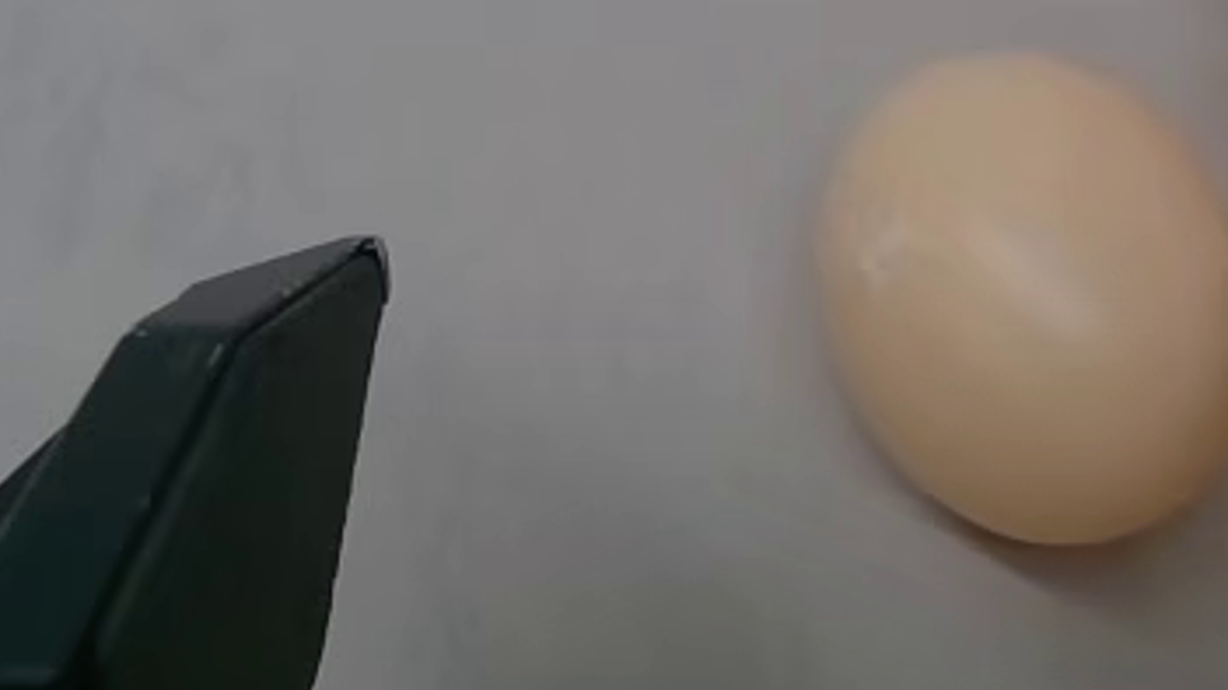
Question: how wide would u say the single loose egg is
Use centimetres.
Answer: Width-wise, the single loose egg comes in at 4.0 centimetres.

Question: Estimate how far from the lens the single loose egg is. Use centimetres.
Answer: The z-distance from the camera to the single loose egg is 12.1 centimetres.

